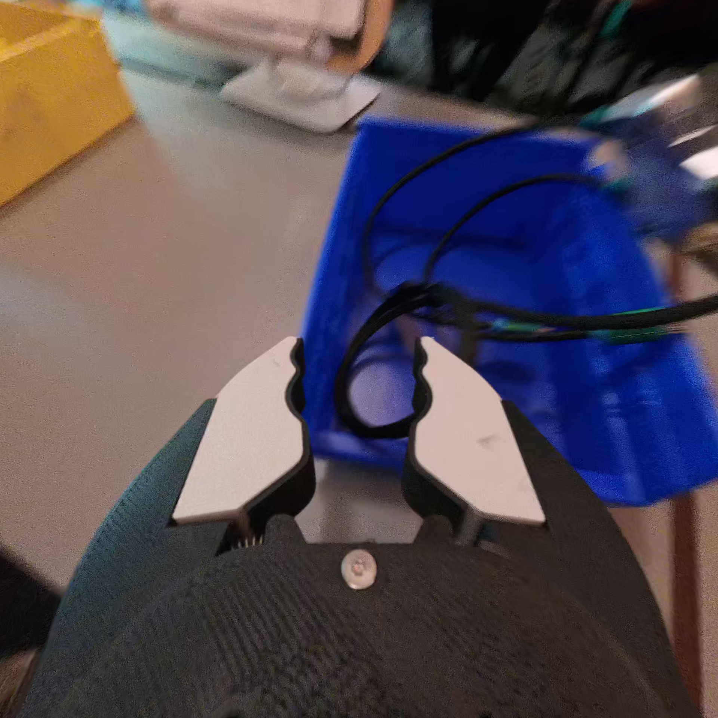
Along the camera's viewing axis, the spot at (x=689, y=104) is 14.7 cm out.
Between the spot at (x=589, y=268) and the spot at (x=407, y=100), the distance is 46.0 cm.
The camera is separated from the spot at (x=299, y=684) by 3.9 cm.
